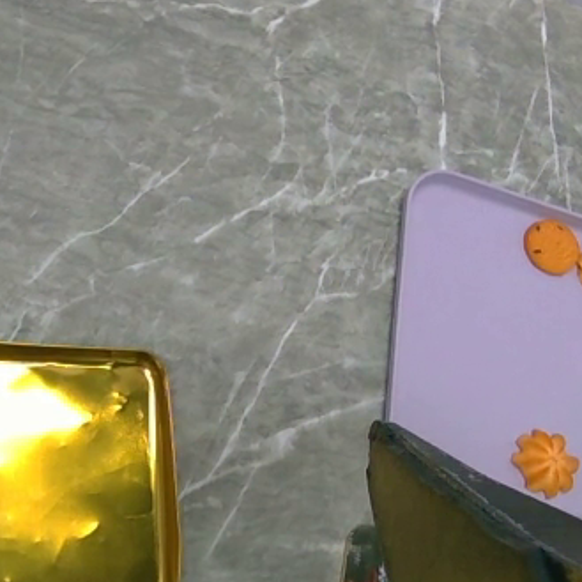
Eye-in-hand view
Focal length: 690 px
**From the camera's view, does the orange cookie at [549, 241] add to the count of things on the gripper's left side? Return JSON.**
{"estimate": "no"}

**If this photo were printed and then turned round through a full circle, which side would the orange cookie be on, left or right? Return JSON.**
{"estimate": "right"}

